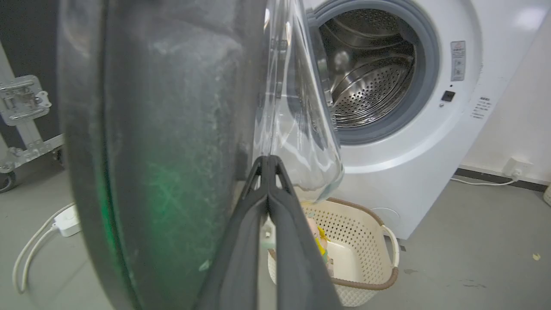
Query: Say which is nearer to the lens: the spot at pixel (464, 57) or the spot at pixel (410, 89). Reply in plain English.
Result: The closer one is the spot at pixel (464, 57).
Query: Say which is nearer to the lens: the spot at pixel (366, 31) or the spot at pixel (423, 44). Reply in plain English.
Result: The closer one is the spot at pixel (423, 44).
Query: Say which is nearer to the lens: the spot at pixel (76, 262) or the spot at pixel (465, 118). Reply in plain English.
Result: The closer one is the spot at pixel (465, 118).
Query: The spot at pixel (481, 262) closer than 20 inches to the lens? Reply YES or NO.
Result: NO.
